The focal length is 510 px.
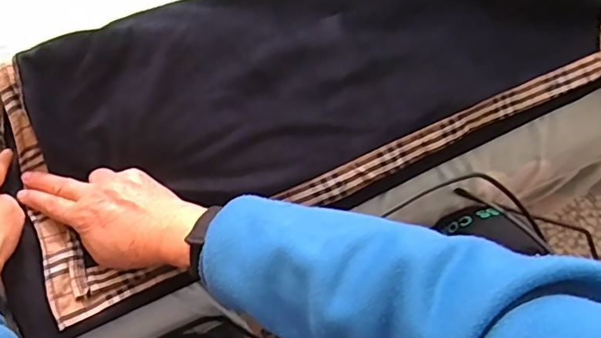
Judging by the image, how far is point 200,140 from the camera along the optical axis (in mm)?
465

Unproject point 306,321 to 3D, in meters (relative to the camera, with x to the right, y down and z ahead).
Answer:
(0.003, 0.104, 0.351)

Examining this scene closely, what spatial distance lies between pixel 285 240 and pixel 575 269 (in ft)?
0.546

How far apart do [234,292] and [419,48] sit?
0.952ft

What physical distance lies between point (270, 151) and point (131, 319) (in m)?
0.206

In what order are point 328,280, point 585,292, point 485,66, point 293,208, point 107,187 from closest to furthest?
point 585,292, point 328,280, point 293,208, point 107,187, point 485,66

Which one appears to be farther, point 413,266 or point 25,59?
point 25,59

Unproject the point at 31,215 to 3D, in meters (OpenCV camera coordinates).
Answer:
(-0.253, 0.044, 0.450)

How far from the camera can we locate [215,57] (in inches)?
18.43

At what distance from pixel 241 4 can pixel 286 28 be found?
5.2 cm

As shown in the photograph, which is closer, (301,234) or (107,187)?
(301,234)

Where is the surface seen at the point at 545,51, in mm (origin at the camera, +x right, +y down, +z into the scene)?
(243, -118, 557)

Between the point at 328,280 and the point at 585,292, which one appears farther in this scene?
the point at 328,280

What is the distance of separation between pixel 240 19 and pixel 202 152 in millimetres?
133

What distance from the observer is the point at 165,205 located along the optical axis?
44.2cm

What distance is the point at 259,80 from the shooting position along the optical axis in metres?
0.470

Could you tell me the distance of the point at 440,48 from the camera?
51.3 cm

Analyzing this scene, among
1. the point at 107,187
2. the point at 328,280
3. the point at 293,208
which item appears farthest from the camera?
the point at 107,187

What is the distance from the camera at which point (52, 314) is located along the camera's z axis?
0.415 meters

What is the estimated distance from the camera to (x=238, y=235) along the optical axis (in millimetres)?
373

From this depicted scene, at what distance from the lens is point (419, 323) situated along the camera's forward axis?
297 mm

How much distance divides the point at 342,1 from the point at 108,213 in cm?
29.0

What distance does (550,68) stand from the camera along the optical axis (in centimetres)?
55.8
